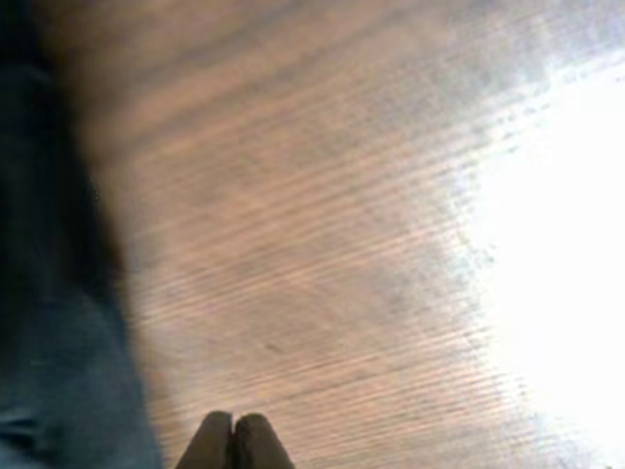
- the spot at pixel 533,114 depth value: 107 mm
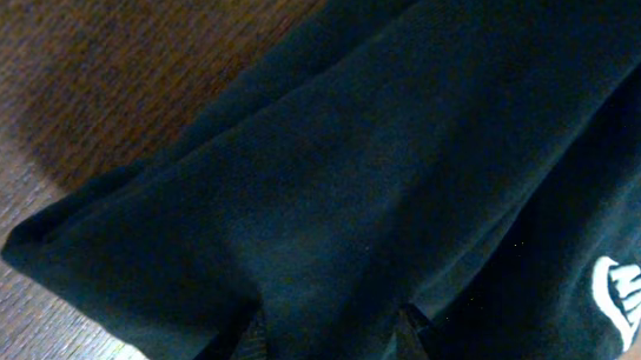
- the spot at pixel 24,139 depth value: 82 mm
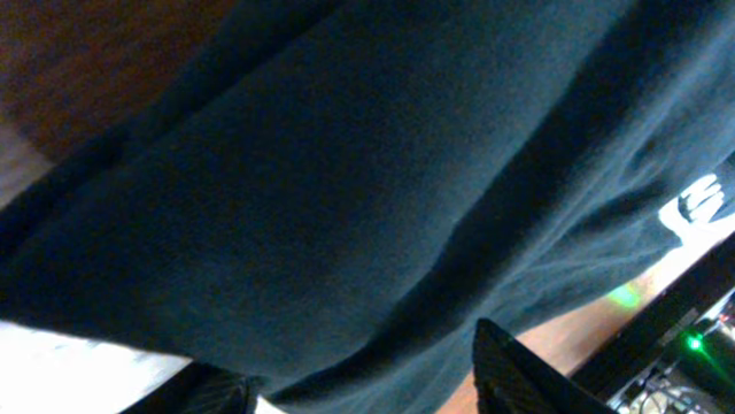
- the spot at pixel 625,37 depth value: 109 mm
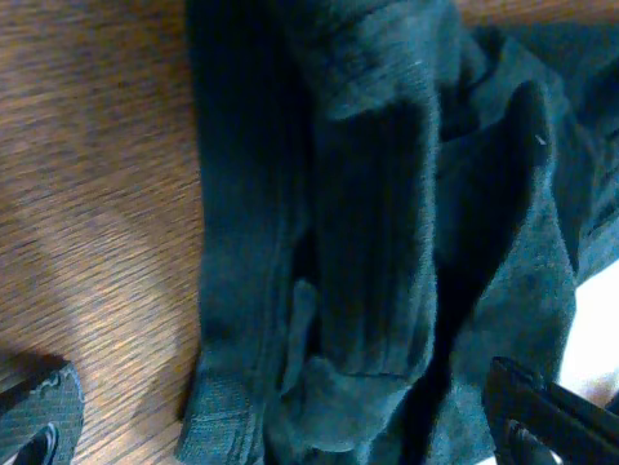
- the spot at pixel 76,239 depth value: 87 mm
